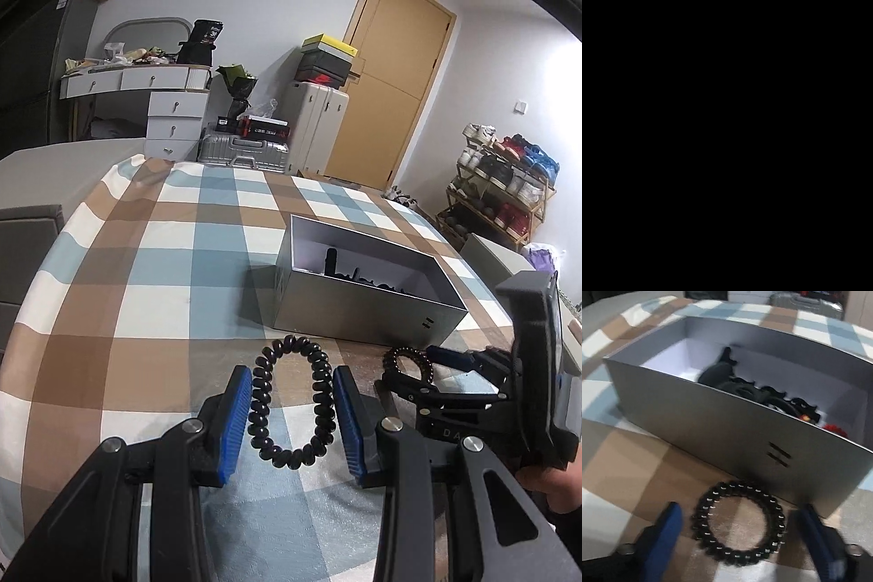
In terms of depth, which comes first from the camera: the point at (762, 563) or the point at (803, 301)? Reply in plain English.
Looking at the point at (762, 563) and the point at (803, 301), the camera sits closer to the point at (762, 563).
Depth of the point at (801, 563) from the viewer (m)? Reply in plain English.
The camera is separated from the point at (801, 563) by 0.098 m.
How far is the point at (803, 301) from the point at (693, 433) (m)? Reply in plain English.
Going straight from the point at (803, 301) to the point at (693, 433) covers 1.351 m.
